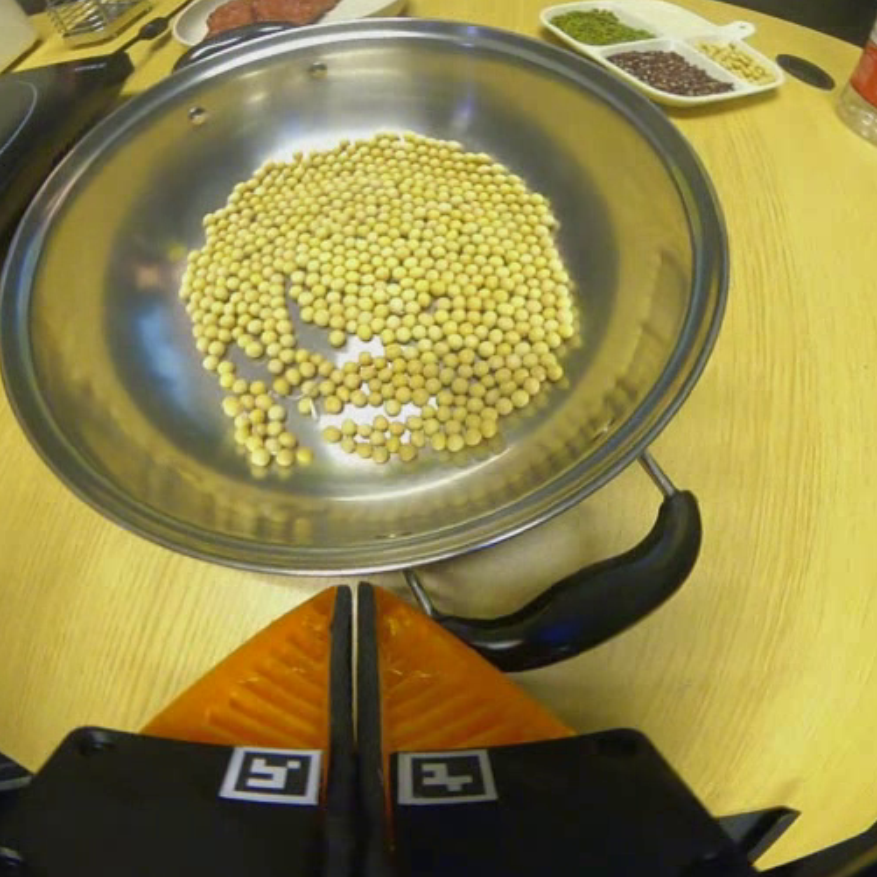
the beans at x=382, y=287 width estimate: 15.8 cm
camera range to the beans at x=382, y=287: 22.8 cm
